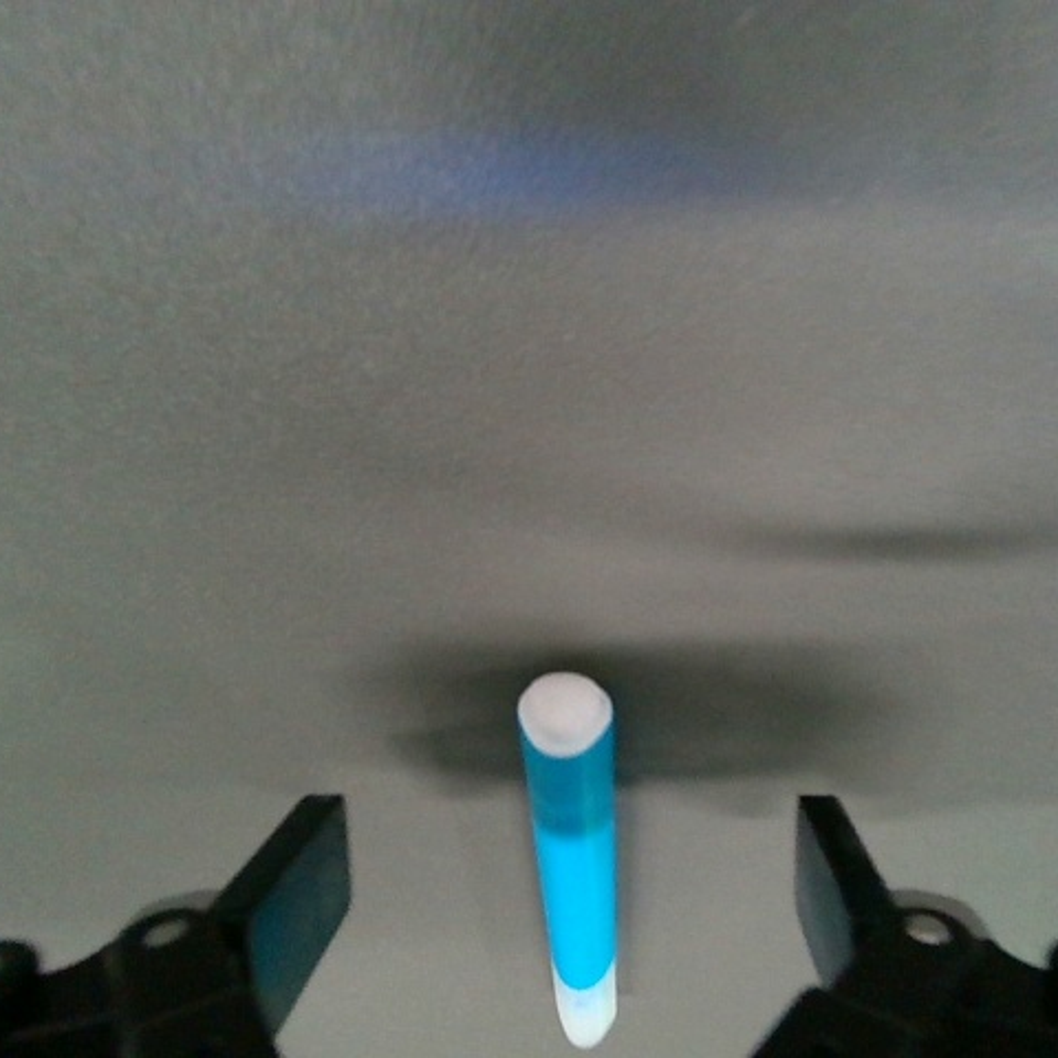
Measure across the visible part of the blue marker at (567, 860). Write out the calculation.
True size ≈ 1.5 cm
Endpoints: (535, 862), (619, 857)
Size in pixels = √((619 - 535)² + (862 - 857)²) = 84 px
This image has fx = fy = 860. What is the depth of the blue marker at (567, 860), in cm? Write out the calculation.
Depth = focal length · true size / size in pixels = 860 · 1.5 / 84 = 15.4 cm
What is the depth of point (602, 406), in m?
0.104
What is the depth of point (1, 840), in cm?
18.4
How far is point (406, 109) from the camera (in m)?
0.083
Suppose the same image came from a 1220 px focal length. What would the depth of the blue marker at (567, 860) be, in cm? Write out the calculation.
Depth = focal length · true size / size in pixels = 1220 · 1.5 / 84 = 21.8 cm
